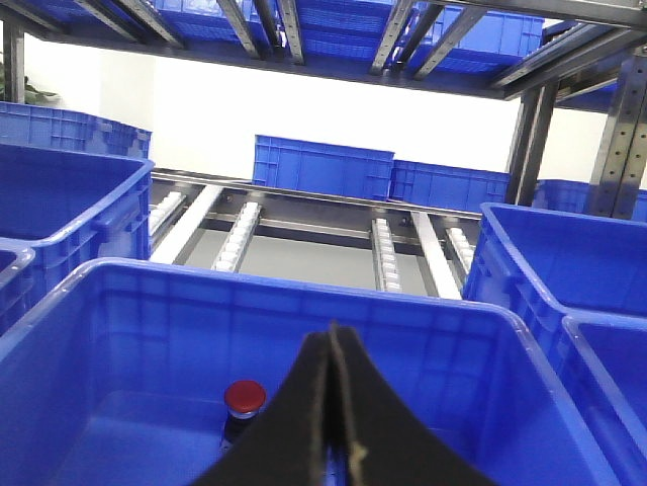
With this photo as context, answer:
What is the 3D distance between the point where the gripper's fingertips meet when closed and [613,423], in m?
0.375

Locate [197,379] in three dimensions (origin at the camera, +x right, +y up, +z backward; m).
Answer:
(-0.132, -0.159, -0.540)

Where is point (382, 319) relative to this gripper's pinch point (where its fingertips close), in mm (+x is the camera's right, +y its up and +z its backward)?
(60, -57, -385)

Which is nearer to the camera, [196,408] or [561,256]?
[196,408]

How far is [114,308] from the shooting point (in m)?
0.508

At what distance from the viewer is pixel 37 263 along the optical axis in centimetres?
49.5

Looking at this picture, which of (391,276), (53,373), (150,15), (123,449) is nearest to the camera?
(53,373)

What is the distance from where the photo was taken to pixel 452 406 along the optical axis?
1.779 ft

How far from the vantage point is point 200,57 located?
2018 millimetres

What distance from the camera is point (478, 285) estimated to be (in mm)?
774

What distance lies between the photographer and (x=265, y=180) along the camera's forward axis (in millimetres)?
1537

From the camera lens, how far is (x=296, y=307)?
499 millimetres

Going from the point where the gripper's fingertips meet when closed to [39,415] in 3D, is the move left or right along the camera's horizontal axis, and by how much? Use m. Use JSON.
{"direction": "left", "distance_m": 0.233}

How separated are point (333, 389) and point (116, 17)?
6.437 feet

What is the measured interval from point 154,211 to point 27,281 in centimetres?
57.4

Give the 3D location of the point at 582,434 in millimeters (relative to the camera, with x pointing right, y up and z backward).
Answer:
(185, -143, -354)

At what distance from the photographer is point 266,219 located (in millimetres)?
1176

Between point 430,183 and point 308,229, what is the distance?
0.858 metres

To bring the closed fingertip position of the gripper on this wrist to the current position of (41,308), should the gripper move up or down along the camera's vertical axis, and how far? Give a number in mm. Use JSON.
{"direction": "down", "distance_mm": 31}

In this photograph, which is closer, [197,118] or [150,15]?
[150,15]

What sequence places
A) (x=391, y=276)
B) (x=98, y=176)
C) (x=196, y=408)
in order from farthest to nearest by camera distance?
(x=391, y=276), (x=98, y=176), (x=196, y=408)

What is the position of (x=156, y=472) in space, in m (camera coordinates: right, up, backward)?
(-0.154, -0.225, -0.470)

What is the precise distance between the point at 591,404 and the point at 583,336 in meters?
0.073

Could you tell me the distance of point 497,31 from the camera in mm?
1669

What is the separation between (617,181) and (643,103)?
0.664 feet

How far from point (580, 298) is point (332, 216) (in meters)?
0.546

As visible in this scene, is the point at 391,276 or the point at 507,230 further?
the point at 391,276
